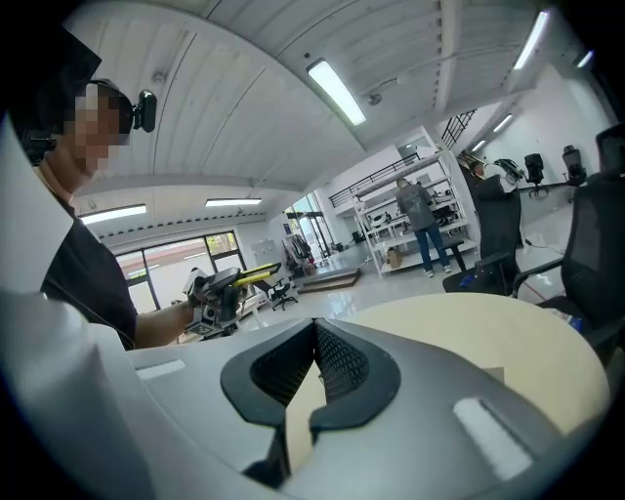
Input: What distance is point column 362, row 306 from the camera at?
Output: 228.1 cm.
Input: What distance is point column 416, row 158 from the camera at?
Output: 676.6 cm.
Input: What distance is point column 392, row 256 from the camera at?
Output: 262.7 cm.
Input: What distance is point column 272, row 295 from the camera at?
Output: 347.1 cm.
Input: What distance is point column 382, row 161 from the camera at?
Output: 676.0 cm.
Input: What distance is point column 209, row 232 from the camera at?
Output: 381.3 cm.
